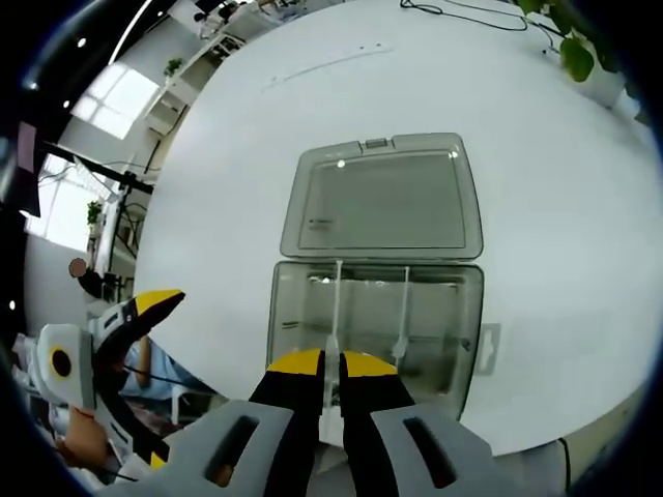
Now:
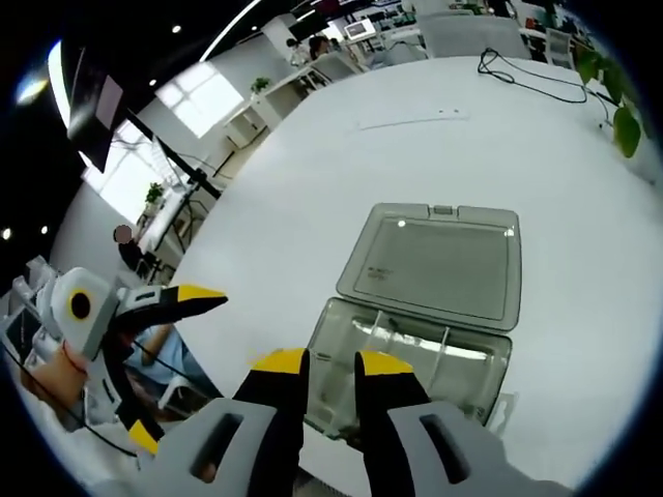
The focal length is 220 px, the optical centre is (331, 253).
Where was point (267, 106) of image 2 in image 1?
[184, 85]
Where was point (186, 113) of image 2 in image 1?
[105, 119]
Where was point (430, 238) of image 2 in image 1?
[368, 175]
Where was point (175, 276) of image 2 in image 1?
[134, 288]
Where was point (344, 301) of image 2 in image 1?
[293, 263]
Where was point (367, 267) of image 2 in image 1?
[307, 221]
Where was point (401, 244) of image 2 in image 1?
[338, 188]
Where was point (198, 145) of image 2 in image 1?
[122, 147]
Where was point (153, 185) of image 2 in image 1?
[91, 205]
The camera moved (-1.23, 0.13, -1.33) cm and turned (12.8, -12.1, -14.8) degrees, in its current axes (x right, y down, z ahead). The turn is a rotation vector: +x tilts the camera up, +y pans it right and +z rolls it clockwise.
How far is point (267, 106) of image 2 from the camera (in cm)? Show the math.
Match in image 1: (184, 85)
Lens distortion: too large to triangulate
Depth by eye ~ 301.6 cm
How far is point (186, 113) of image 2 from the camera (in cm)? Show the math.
Match in image 1: (105, 119)
Lens distortion: too large to triangulate
Depth by eye ~ 324.9 cm
